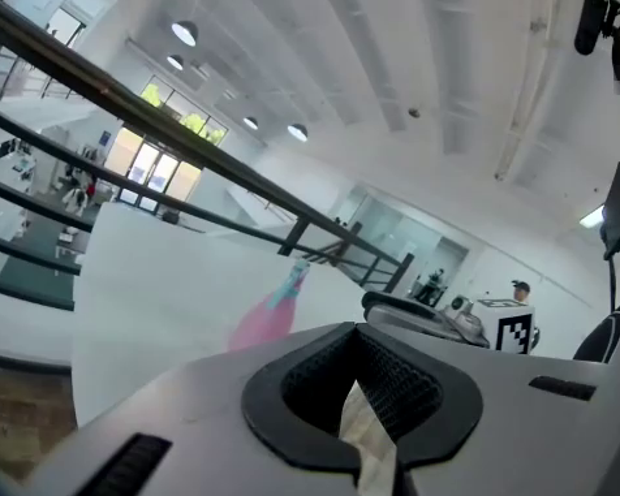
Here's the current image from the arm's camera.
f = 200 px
| farther from camera (the spot at pixel (496, 281) vs the spot at pixel (328, 125)) | the spot at pixel (328, 125) |
| the spot at pixel (509, 77) z distance from camera | 1.16 m |
| distance camera to the spot at pixel (327, 274) | 1.22 m |
| camera depth of the spot at pixel (392, 215) | 5.96 m |
